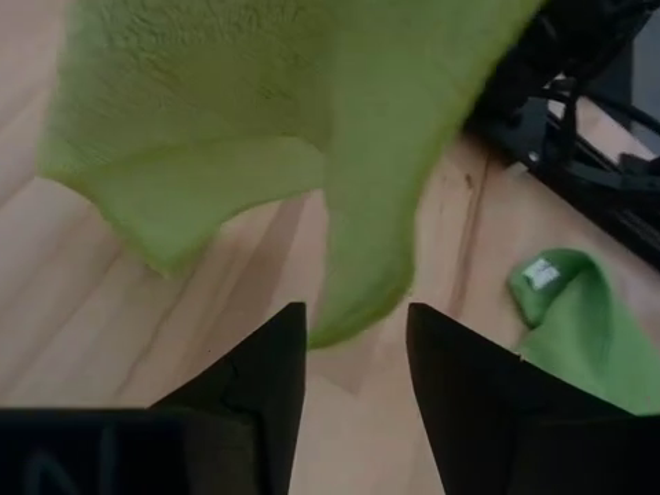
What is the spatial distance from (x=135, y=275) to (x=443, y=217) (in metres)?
0.226

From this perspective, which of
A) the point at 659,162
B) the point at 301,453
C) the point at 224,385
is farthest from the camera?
the point at 659,162

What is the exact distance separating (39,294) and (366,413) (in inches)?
6.97

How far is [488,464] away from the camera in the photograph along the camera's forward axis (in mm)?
67

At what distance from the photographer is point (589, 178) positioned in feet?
1.350

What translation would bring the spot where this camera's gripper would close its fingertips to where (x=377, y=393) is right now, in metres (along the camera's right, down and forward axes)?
(0.019, 0.065, 0.150)

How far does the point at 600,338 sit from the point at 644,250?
0.578 ft

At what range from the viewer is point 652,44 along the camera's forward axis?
9.692 feet

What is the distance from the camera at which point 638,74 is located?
8.776 ft

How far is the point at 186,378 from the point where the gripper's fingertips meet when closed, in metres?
0.138

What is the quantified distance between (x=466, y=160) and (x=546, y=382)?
34.3 cm

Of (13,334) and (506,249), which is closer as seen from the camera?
(13,334)

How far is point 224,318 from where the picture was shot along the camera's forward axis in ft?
0.767

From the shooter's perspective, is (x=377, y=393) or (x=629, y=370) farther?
(x=629, y=370)

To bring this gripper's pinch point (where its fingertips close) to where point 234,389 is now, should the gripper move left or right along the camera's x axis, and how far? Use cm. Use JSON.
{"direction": "left", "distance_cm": 2.2}

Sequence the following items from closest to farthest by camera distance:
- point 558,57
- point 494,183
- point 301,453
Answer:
point 301,453
point 558,57
point 494,183

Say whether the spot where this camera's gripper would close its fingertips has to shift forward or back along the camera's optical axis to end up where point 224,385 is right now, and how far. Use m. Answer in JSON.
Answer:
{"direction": "back", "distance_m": 0.044}

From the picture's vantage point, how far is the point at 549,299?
348 mm

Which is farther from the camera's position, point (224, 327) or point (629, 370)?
point (629, 370)

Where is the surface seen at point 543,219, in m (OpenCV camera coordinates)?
(0.194, -0.026, 0.405)

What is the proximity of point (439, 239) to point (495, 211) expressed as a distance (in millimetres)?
77

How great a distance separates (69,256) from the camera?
210mm

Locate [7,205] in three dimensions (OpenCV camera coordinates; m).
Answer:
(-0.152, -0.020, 0.206)

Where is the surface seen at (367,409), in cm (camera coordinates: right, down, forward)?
(2.1, 9.2, 25.3)

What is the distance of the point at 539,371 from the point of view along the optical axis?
0.071m

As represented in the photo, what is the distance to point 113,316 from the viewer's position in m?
0.209

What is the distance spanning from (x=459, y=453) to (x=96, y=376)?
17.7 cm
